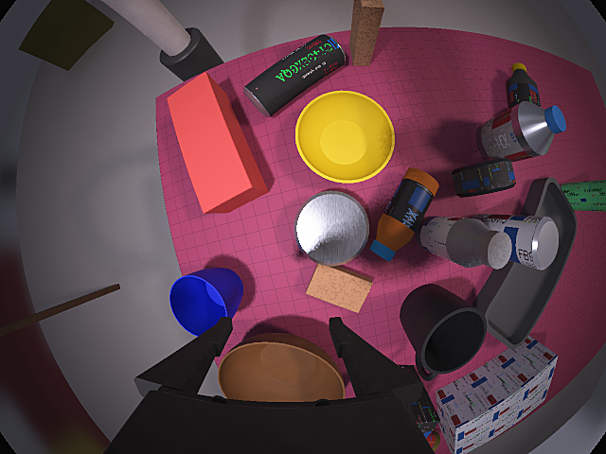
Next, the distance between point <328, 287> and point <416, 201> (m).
0.14 meters
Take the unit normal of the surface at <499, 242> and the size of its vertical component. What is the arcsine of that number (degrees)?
90 degrees
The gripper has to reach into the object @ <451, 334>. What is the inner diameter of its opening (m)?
0.08 meters
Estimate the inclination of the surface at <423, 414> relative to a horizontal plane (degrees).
90 degrees
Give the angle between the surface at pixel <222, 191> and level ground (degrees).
0 degrees
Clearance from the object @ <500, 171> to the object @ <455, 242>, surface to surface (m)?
0.03 meters
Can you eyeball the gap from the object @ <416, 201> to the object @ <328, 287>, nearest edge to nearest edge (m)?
0.03 meters
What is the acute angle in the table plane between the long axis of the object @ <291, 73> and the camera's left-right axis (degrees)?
39 degrees
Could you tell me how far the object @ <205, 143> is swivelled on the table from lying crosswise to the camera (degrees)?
65 degrees
